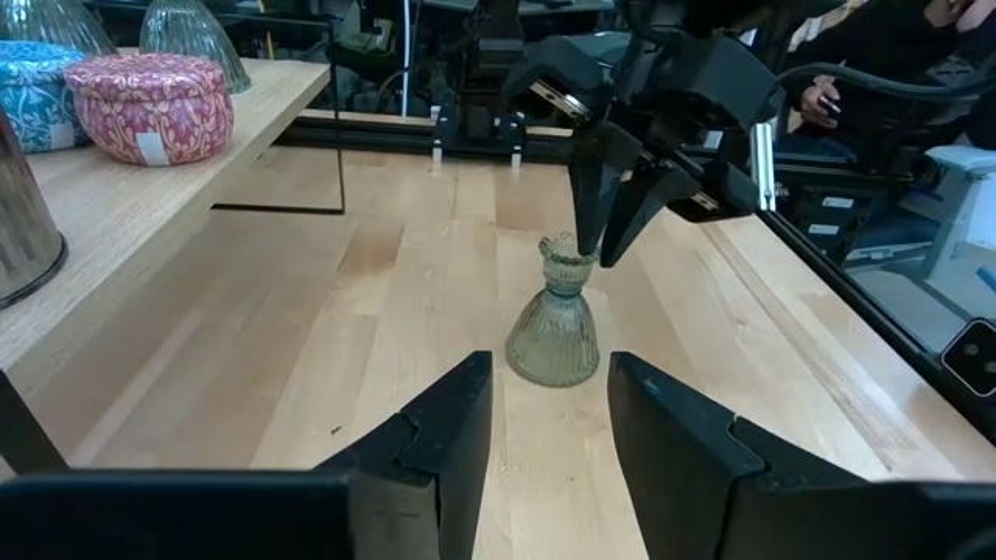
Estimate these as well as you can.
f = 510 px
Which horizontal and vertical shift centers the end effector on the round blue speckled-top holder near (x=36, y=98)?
Left 21.9 centimetres and up 5.7 centimetres

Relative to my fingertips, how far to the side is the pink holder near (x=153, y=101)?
Left 16.4 centimetres

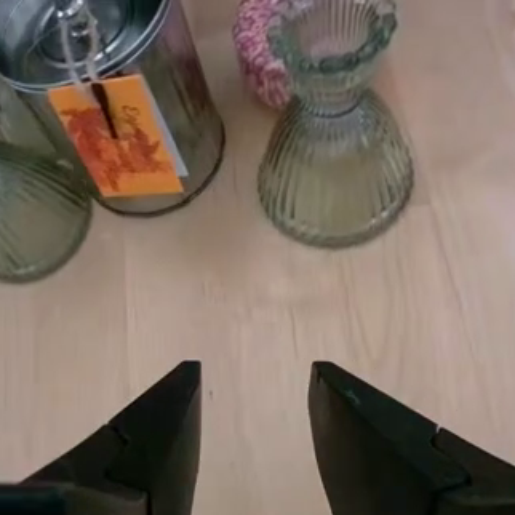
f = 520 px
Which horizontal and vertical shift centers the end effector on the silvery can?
Left 3.2 centimetres and up 7.5 centimetres

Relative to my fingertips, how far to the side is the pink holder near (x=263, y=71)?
Right 1.5 centimetres

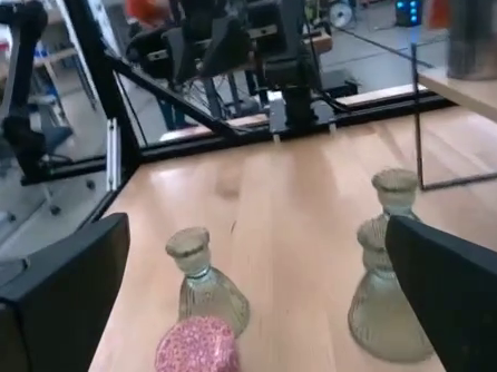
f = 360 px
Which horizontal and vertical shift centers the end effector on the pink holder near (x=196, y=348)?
Left 3.4 centimetres and down 16.2 centimetres

